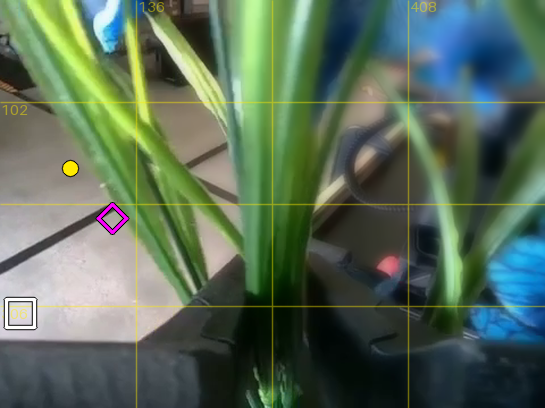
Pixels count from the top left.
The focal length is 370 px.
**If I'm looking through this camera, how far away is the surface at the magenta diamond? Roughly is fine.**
Roughly 6 feet

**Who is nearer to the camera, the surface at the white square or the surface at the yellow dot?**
The surface at the white square

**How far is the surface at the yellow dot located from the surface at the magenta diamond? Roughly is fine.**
Roughly 2 feet

